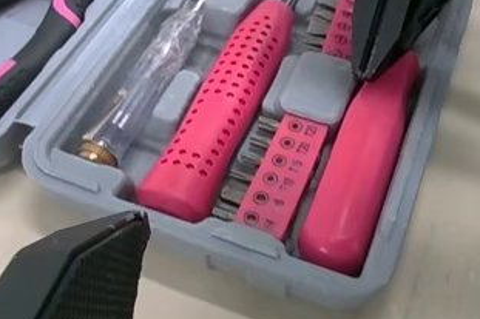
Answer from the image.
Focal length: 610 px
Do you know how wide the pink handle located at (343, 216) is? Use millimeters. 21 millimeters or so.
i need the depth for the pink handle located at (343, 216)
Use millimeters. 183 millimeters, roughly.
